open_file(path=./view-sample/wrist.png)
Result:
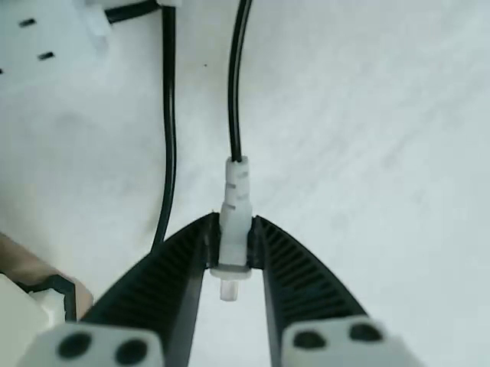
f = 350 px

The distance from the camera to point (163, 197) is one hundred eighty-five millimetres.
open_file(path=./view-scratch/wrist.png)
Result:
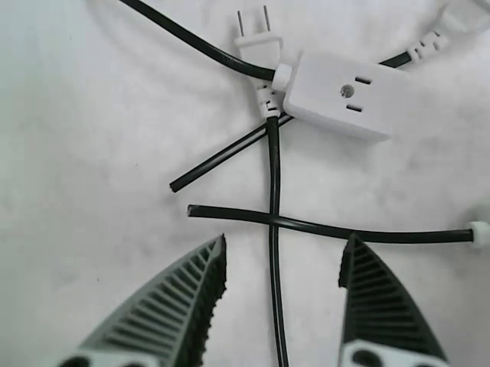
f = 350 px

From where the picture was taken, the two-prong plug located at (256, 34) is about one hundred forty-eight millimetres away.
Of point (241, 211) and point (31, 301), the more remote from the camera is point (31, 301).
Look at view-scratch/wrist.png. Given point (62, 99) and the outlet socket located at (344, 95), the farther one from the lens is point (62, 99).
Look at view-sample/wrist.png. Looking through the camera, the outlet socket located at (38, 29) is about one hundred thirty-six millimetres away.
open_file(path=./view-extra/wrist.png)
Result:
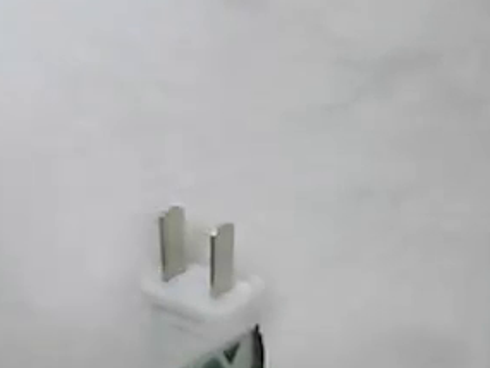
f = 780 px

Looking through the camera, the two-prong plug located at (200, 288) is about one hundred fifty-one millimetres away.
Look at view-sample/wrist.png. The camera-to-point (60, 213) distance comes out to one hundred ninety-one millimetres.
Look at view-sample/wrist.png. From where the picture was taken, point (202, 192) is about one hundred eighty-three millimetres away.
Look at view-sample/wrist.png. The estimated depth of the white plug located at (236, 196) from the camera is one hundred twenty-nine millimetres.
